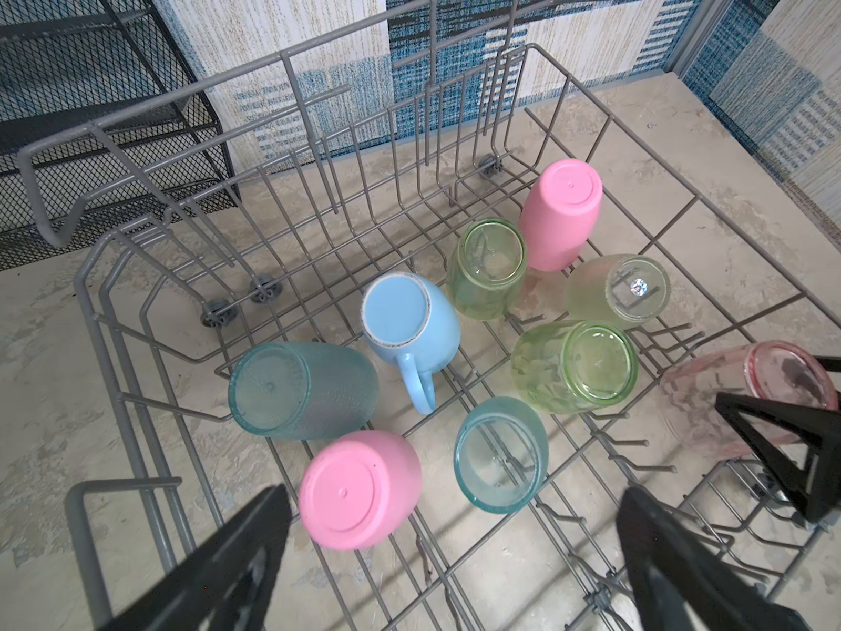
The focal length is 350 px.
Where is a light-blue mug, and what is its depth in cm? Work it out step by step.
Position in the image: (406, 312)
Endpoints: (384, 359), (453, 309)
Apparent size = √((453 - 384)² + (359 - 309)²) = 85 px
True size ≈ 6.7 cm
Depth = focal length × true size / apparent size = 350 × 6.7 / 85 = 27.6 cm
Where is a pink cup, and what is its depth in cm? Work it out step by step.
Position in the image: (564, 198)
Endpoints: (525, 201), (592, 229)
Apparent size = √((592 - 525)² + (229 - 201)²) = 73 px
True size ≈ 7.0 cm
Depth = focal length × true size / apparent size = 350 × 7.0 / 73 = 33.6 cm
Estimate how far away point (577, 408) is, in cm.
27.8
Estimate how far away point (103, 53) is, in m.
0.329
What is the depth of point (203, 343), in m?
0.396
